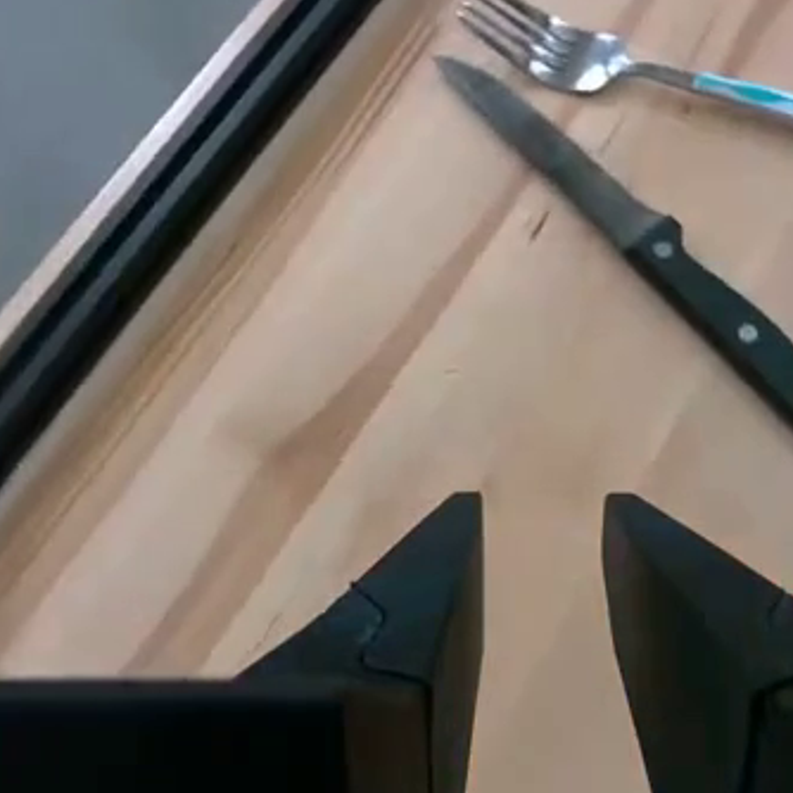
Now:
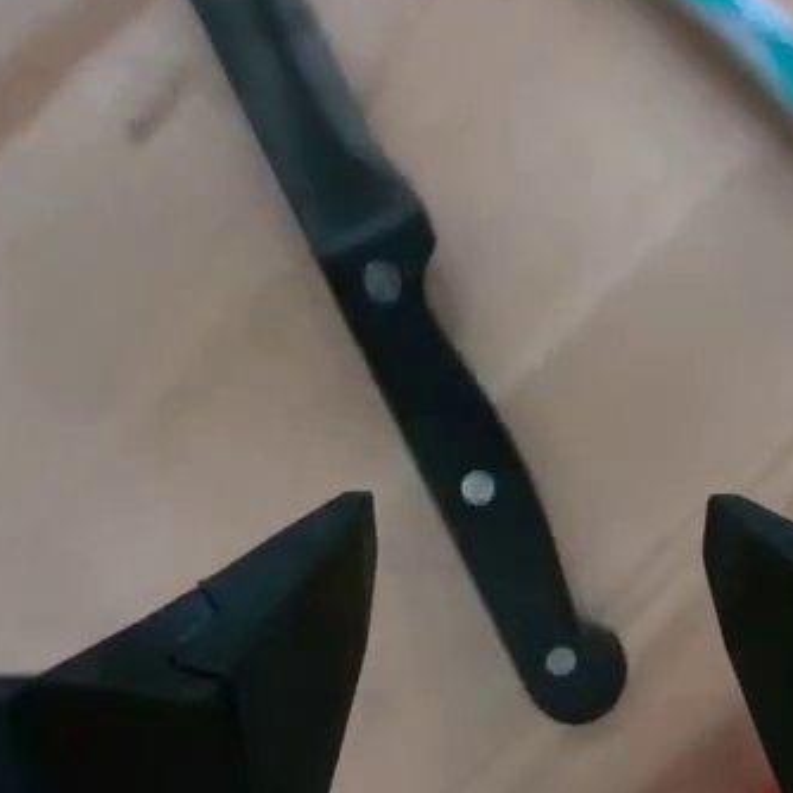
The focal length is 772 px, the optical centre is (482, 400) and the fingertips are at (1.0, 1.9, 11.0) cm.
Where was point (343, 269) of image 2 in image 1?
[638, 250]
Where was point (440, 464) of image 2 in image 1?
[720, 325]
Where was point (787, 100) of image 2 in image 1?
out of view
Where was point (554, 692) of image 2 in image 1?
out of view
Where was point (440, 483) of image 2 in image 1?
[726, 337]
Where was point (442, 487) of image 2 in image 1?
[728, 340]
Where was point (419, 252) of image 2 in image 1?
[675, 231]
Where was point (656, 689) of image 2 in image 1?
out of view
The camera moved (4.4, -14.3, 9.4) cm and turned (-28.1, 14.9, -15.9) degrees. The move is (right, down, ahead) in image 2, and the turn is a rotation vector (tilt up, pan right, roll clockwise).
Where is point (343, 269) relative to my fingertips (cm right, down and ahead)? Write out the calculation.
In image 1: (638, 250)
Lens distortion: small
Without the rotation = (638, 250) rotated by (28.1, -14.9, 15.9) degrees = (550, -175)
Shift in y = -175 − 269 = -444 px
Pixels from centre = -175 − 400 = -575 px
Depth = (focal length × move down − pixels from centre × move ahead) / shift = (772 × (-14.3) − (-575) × 9.4) / (-444) = (-11039.6 − (-5405)) / (-444) = -5634.6 / (-444) = 12.7 cm
Right of the camera = (x − centre x) × depth / focal length = (343 − 482) × 12.7 / 772 = -2.3 cm
Down from the camera = (y − centre y) × depth / focal length = (269 − 400) × 12.7 / 772 = -2.2 cm
From the fingertips = (right, down, depth) − fingertips = (-2.3, -2.2, 12.7) − (1.0, 1.9, 11.0) = (-3.3, -4.1, 1.7) cm
If I closed now, would that point be between the fingertips? no
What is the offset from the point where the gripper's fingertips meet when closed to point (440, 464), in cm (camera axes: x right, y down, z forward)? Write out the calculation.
In image 1: (720, 325)
Lens distortion: small
Without the rotation = (720, 325) rotated by (28.1, -14.9, 15.9) degrees = (602, -40)
Shift in y = -40 − 464 = -504 px
Pixels from centre = -40 − 400 = -440 px
Depth = (focal length × move down − pixels from centre × move ahead) / shift = (772 × (-14.3) − (-440) × 9.4) / (-504) = (-11039.6 − (-4136)) / (-504) = -6903.6 / (-504) = 13.7 cm
Right of the camera = (x − centre x) × depth / focal length = (440 − 482) × 13.7 / 772 = -0.7 cm
Down from the camera = (y − centre y) × depth / focal length = (464 − 400) × 13.7 / 772 = 1.1 cm
From the fingertips = (right, down, depth) − fingertips = (-0.7, 1.1, 13.7) − (1.0, 1.9, 11.0) = (-1.7, -0.8, 2.7) cm
If I closed now, would that point be between the fingertips? no
